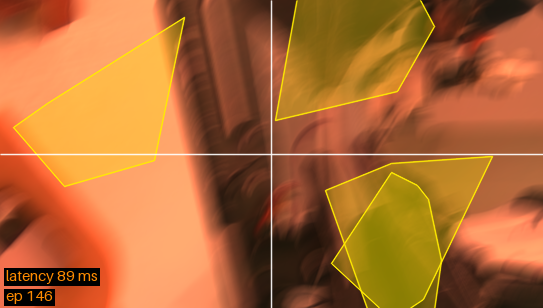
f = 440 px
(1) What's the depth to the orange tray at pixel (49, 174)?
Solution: Around 8.7in.
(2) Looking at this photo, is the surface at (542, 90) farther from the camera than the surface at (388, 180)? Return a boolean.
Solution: True
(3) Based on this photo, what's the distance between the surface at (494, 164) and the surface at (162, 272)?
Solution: Around 71.2in.
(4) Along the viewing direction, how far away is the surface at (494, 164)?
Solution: Around 71.9in.
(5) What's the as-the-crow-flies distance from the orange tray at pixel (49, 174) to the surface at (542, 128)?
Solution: Around 85.9in.
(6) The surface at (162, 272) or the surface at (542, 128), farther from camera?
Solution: The surface at (542, 128).
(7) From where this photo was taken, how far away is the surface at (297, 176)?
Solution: Around 22.3in.
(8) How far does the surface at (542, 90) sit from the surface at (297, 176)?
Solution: Around 70.6in.
